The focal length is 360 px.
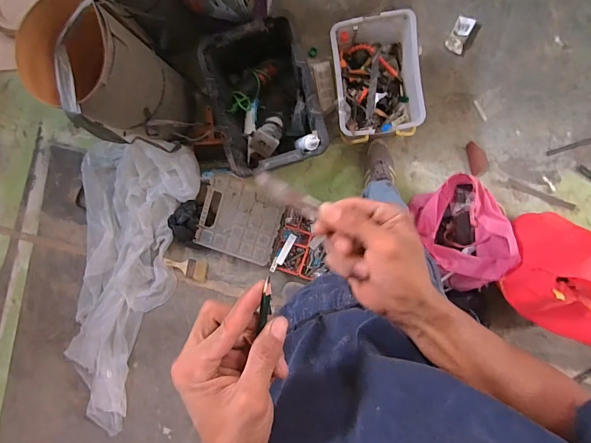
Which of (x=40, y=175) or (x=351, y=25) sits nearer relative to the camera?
(x=351, y=25)

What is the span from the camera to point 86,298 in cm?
136.4

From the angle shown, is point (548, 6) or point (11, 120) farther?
point (11, 120)

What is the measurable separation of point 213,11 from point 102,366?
1351 mm

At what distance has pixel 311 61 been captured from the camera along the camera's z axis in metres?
1.311

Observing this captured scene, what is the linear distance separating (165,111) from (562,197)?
1.311 metres

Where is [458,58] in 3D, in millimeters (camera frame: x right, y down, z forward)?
(546, -551, 1249)

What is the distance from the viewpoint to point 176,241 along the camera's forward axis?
1358mm

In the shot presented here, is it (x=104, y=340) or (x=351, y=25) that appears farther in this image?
(x=104, y=340)

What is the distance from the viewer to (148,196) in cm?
130.8

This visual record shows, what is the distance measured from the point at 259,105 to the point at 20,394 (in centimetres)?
159.1

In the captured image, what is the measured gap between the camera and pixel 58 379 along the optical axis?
1448 mm

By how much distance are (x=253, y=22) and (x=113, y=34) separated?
456 mm

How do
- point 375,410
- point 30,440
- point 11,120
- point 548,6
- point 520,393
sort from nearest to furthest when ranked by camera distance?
point 375,410
point 520,393
point 548,6
point 11,120
point 30,440

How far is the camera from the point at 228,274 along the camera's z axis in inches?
53.78

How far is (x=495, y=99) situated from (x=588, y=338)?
76.9 centimetres

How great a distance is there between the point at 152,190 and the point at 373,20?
3.081ft

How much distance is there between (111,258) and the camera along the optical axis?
1.390 metres

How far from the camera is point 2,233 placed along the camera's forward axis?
1401mm

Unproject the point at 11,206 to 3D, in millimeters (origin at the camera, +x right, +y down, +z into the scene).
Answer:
(-1180, -64, 1388)

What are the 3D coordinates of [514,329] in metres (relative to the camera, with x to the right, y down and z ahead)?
(0.739, 0.370, 1.274)

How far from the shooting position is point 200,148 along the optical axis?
4.125ft

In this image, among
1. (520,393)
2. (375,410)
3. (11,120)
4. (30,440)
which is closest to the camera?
(375,410)
